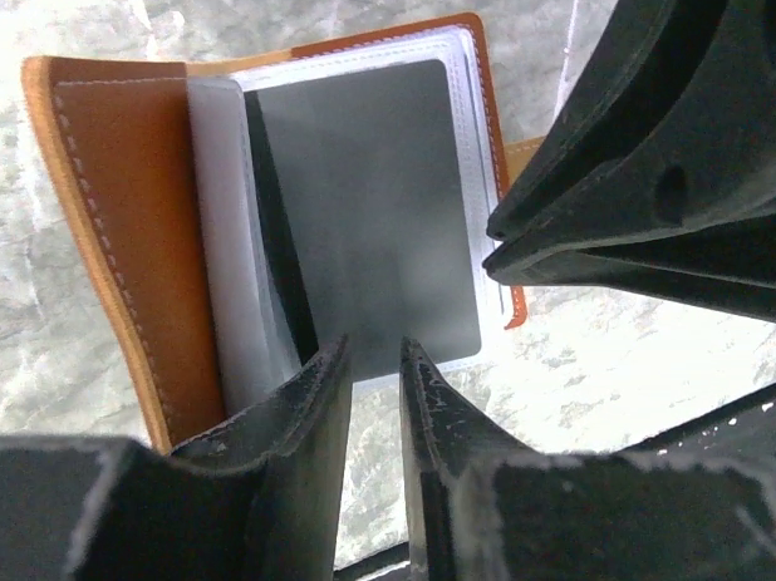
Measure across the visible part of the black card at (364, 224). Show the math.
Actual size ≈ 8.2 cm
Endpoints: (343, 76), (386, 374)
Size in pixels = √((386 - 343)² + (374 - 76)²) = 301 px
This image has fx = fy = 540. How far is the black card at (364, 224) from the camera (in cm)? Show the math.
Depth = focal length × actual size / size in pixels = 540 × 8.2 / 301 = 14.7 cm
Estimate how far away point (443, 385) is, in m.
0.105
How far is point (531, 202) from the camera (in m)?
0.129
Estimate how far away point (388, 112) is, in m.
0.139
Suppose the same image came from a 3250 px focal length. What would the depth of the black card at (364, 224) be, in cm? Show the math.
Depth = focal length × actual size / size in pixels = 3250 × 8.2 / 301 = 88.5 cm
